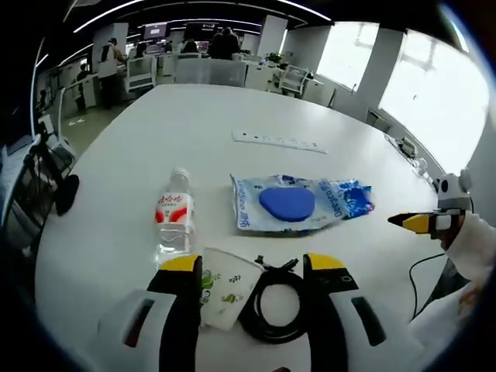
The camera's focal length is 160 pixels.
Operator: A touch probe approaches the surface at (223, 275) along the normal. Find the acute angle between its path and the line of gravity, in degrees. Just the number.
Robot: 9
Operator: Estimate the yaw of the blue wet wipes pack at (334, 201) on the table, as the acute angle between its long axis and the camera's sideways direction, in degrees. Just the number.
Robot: 7
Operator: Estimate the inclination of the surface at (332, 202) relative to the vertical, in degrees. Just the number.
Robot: 57
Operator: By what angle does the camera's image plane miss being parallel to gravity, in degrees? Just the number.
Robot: 46
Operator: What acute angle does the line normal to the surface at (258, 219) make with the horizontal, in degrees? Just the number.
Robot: 81
